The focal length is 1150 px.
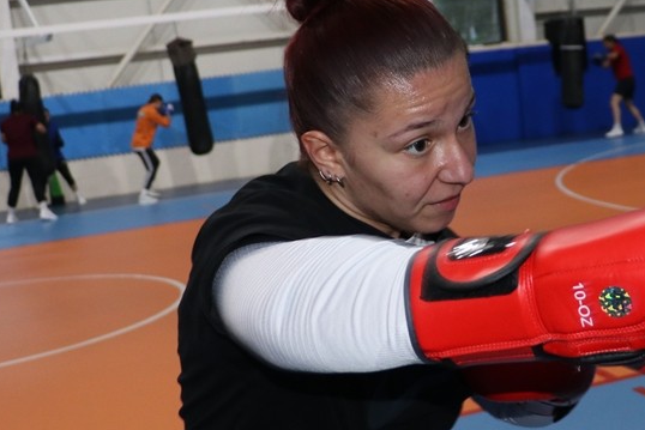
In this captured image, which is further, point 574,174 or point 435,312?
point 574,174

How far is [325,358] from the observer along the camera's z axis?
3.53ft

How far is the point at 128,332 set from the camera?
7.39 m

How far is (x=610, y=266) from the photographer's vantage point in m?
1.02

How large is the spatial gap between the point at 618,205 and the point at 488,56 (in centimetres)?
826

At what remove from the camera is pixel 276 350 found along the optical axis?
3.69ft

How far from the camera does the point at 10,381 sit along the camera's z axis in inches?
260

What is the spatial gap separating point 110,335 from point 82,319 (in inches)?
29.5

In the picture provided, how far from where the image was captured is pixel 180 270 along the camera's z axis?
9.48 m

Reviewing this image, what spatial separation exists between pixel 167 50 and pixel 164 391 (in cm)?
1102

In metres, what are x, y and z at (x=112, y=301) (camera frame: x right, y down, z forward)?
(-1.49, 0.62, 8.48)

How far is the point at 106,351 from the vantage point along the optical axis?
6950mm

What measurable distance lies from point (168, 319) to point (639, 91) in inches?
509

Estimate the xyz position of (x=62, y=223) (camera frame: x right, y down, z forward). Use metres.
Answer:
(-3.07, 0.11, 14.28)

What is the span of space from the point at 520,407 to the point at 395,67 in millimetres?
529

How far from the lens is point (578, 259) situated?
103cm

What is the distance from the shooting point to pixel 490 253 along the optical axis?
3.53 feet

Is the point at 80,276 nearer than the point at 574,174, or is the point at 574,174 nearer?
the point at 80,276

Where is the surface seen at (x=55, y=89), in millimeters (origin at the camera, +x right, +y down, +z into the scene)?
(-3687, -1747, 16781)

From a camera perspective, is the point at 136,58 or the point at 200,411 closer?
the point at 200,411

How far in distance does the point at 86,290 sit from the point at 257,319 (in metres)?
8.15

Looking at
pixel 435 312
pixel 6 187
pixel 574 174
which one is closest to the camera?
pixel 435 312

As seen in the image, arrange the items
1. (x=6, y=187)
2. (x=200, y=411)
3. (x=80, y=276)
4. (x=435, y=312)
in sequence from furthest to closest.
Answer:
(x=6, y=187) → (x=80, y=276) → (x=200, y=411) → (x=435, y=312)
